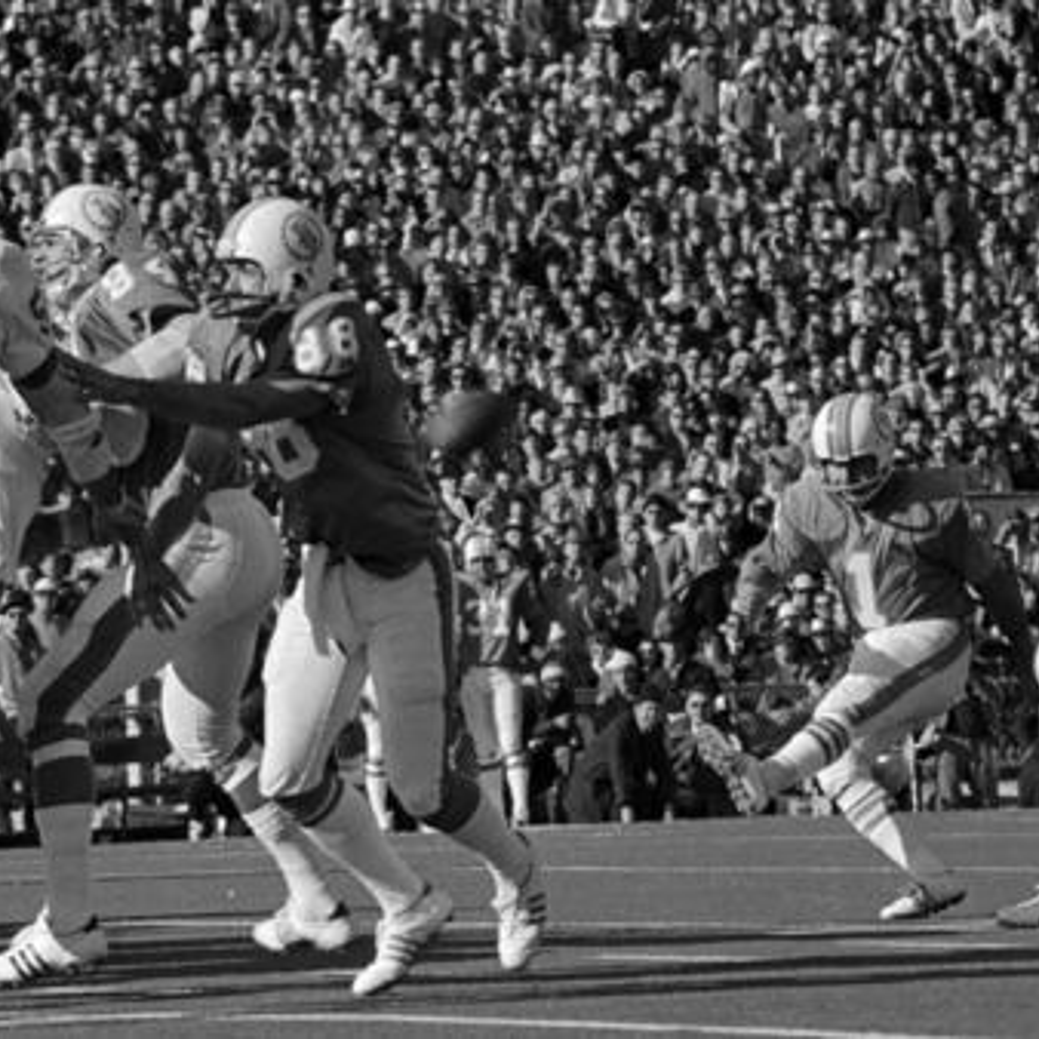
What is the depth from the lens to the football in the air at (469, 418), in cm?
1530.9
